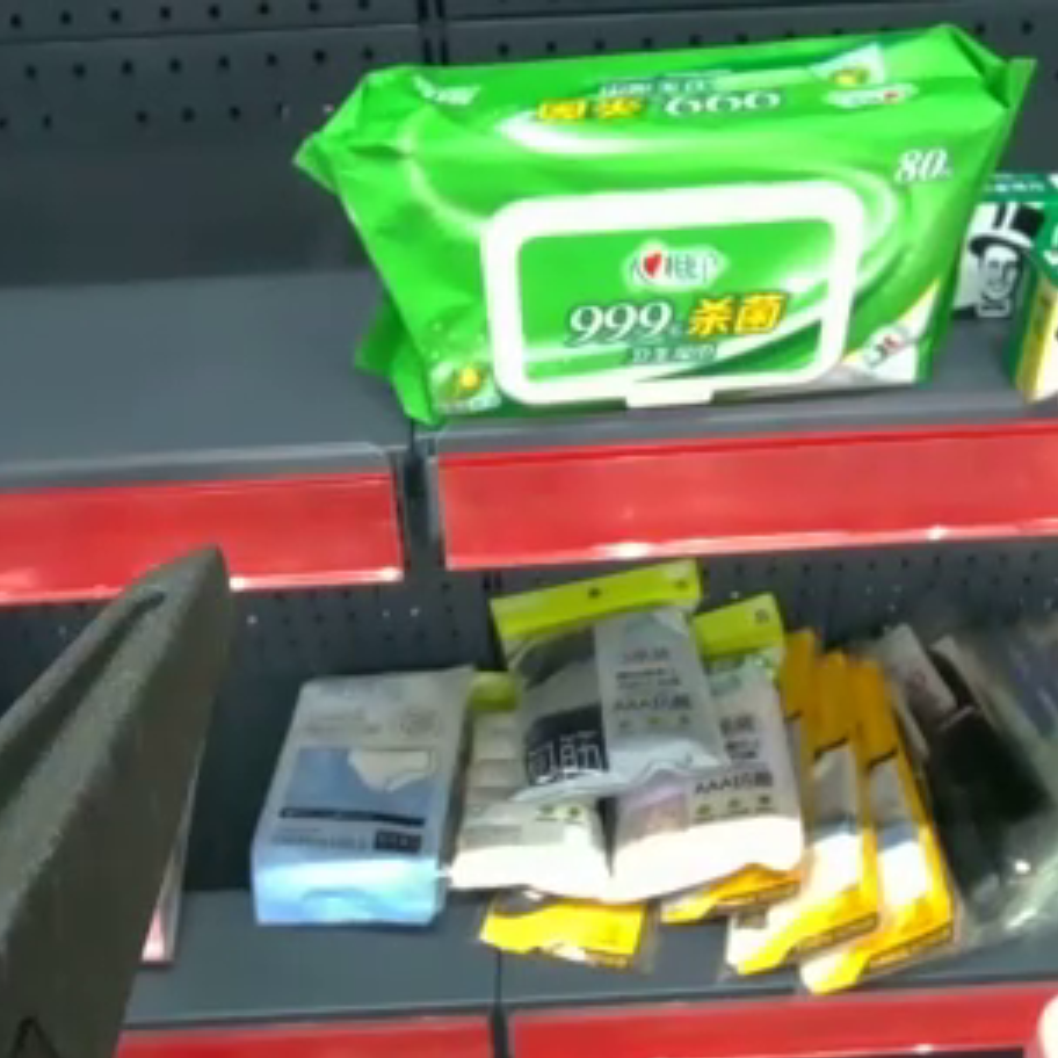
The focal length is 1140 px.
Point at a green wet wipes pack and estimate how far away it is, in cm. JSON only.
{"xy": [666, 227], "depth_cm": 34.5}
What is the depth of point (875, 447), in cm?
40.7
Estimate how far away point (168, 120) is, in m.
0.59
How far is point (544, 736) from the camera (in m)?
0.76
